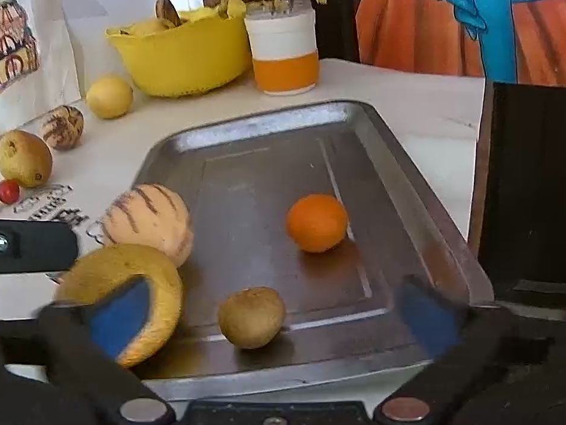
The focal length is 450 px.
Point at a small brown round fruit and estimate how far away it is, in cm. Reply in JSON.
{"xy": [252, 315], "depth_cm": 17.9}
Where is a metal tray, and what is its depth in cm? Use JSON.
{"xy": [239, 175], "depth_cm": 34.8}
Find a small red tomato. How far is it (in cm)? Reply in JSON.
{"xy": [9, 191], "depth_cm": 35.4}
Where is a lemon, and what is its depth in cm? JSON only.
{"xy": [109, 96], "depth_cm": 51.7}
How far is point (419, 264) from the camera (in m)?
0.22
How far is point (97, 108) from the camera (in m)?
0.52
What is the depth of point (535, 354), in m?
0.07
